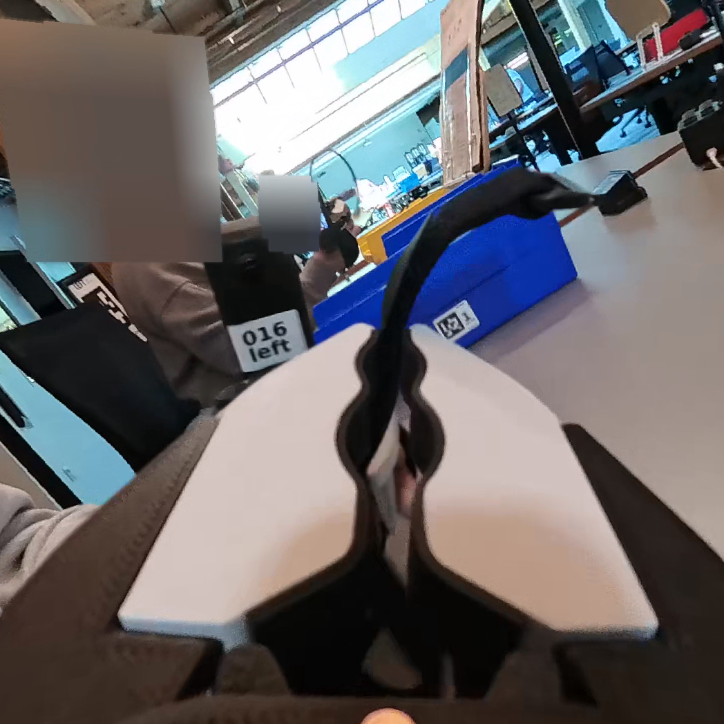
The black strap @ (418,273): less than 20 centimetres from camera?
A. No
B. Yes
B. Yes
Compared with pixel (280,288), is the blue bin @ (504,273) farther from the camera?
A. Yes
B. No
A. Yes
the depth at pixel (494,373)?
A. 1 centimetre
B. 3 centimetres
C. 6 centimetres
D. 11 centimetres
D. 11 centimetres
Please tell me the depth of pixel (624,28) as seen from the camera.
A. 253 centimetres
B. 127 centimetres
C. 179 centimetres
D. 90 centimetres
A. 253 centimetres
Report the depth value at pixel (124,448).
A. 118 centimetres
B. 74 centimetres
A. 118 centimetres
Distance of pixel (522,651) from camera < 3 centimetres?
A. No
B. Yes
A. No
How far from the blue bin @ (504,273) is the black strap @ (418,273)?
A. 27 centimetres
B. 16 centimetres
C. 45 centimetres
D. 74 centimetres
C. 45 centimetres
